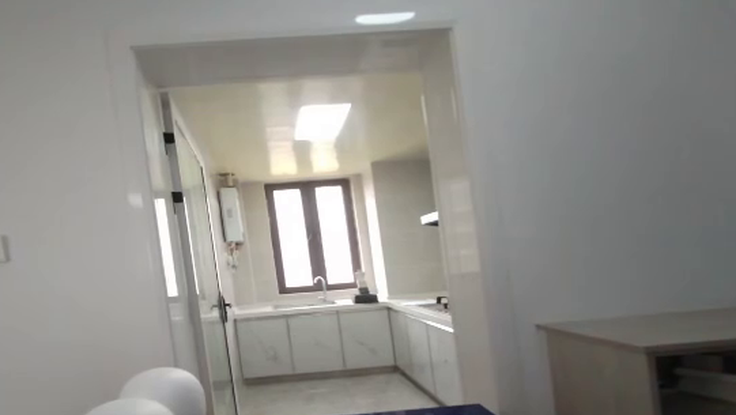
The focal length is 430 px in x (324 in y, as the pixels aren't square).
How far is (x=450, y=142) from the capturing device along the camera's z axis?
4.371 ft

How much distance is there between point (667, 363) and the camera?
1.30m

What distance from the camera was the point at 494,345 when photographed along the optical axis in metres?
1.23

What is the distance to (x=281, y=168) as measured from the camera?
14.621 feet

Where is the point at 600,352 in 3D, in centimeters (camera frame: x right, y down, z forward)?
(52.1, 44.1, 101.9)

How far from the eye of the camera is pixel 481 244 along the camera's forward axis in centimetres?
121.6

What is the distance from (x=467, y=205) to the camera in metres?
1.25

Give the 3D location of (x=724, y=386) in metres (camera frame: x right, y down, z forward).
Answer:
(0.847, 0.577, 1.112)

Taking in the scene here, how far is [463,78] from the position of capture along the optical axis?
1242 mm

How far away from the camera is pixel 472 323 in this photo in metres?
1.29

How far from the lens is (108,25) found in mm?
1045
